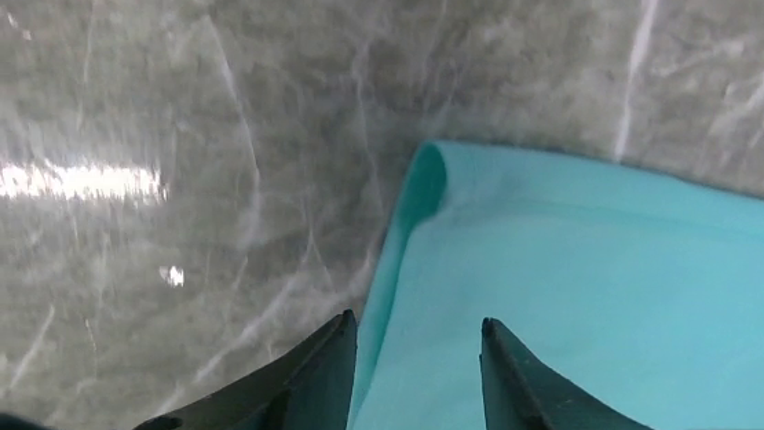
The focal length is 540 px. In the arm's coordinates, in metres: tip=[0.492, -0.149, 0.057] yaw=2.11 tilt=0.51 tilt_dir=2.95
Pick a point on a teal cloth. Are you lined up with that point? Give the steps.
Teal cloth: at (705, 309)
Spot straight below the gripper: (381, 262)
Error right in the image ≈ 0.152 m
Error up in the image ≈ -0.051 m
Image right, in the arm's axes = (cos(yaw), sin(yaw)) = (cos(2.11), sin(2.11)) = (-0.513, 0.858)
Image up, in the arm's axes = (-sin(yaw), cos(yaw)) = (-0.858, -0.513)
Move = error right · image right + error up · image up = 0.152 · (-0.513, 0.858) + (-0.051) · (-0.858, -0.513) = (-0.034, 0.157) m
New position = tip + move = (0.492, -0.149) + (-0.034, 0.157) = (0.458, 0.008) m
Distance to move = √((-0.034)² + 0.157²) = 0.161 m
Lined up (within 0.02 m)? 0.161 ≥ 0.02, so no
